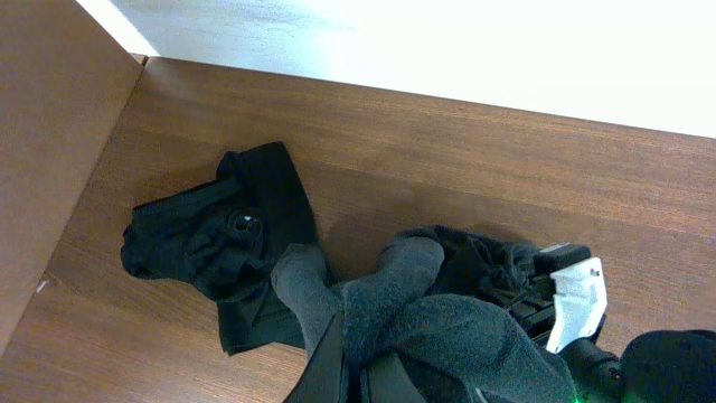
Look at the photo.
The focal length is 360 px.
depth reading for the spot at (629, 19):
14.6 inches
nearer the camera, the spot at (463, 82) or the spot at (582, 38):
the spot at (582, 38)
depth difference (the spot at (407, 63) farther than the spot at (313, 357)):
17.7 inches
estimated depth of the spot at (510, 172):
20.4 inches
